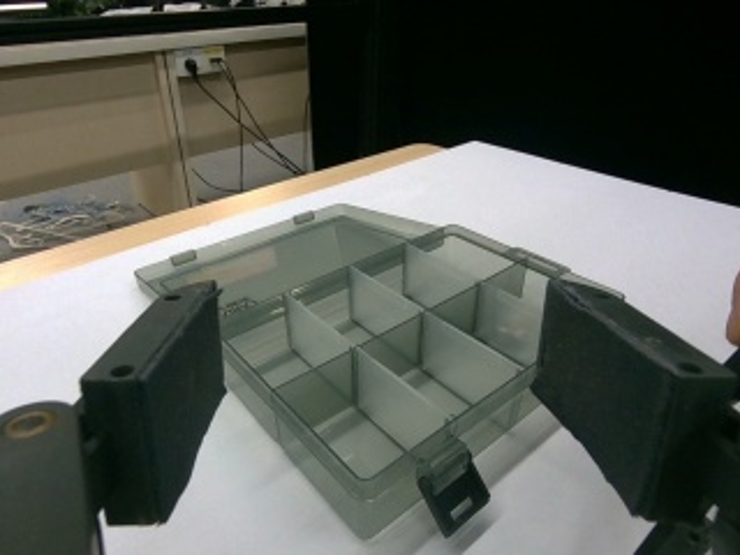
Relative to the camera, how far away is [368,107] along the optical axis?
1395 millimetres

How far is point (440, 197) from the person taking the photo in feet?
1.717

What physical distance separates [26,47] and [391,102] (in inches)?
37.78

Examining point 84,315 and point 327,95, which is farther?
point 327,95

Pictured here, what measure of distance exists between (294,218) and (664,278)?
303 mm

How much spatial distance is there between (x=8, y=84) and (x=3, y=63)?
2.80 inches

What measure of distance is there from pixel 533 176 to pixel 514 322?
1.097ft

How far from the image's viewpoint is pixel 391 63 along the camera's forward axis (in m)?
1.344

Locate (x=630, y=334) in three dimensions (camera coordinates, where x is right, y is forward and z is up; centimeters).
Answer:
(4.1, 8.1, -0.9)

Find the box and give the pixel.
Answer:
[373,357]

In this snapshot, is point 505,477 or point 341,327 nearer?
point 505,477

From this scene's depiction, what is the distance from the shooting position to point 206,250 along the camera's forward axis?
0.413m

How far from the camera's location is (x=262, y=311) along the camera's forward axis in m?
0.280

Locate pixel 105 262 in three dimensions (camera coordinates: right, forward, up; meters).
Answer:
(-0.217, 0.399, 0.012)

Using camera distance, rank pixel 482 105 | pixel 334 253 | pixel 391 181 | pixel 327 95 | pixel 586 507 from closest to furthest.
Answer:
pixel 586 507 < pixel 334 253 < pixel 391 181 < pixel 482 105 < pixel 327 95

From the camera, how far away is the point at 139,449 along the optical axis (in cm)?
6.6

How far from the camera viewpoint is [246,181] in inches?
89.43

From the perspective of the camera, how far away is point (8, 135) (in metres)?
1.317
